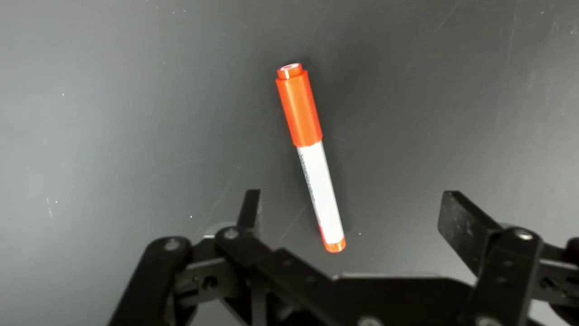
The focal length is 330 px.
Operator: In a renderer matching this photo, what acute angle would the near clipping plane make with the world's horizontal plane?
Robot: Roughly 26 degrees
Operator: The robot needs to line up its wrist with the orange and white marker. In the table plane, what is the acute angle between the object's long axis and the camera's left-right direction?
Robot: Roughly 75 degrees
